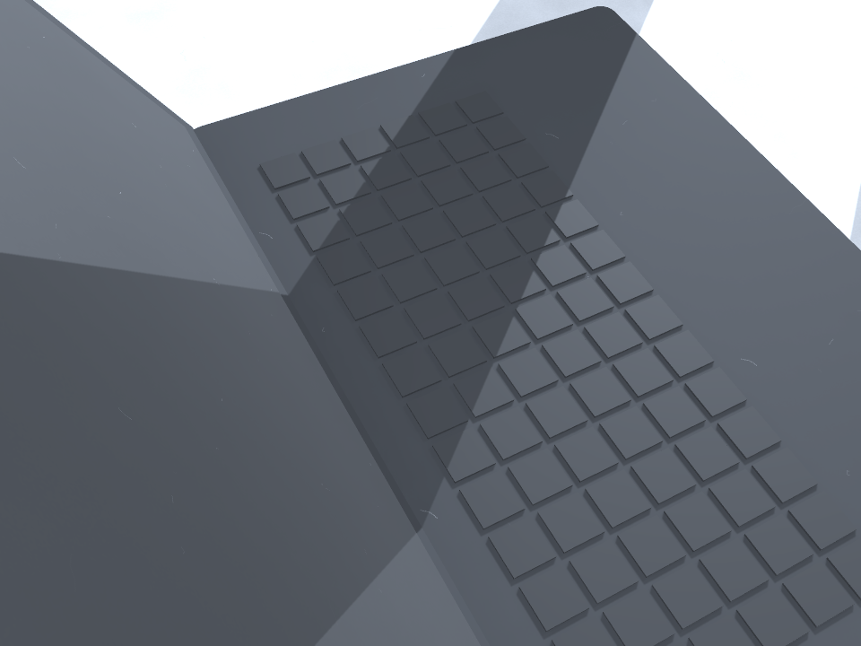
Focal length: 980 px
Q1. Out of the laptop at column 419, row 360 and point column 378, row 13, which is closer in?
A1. laptop at column 419, row 360

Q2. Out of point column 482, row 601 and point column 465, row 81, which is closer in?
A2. point column 482, row 601

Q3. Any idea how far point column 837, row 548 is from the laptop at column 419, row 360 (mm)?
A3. 155

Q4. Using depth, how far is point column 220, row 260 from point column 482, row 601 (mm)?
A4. 140

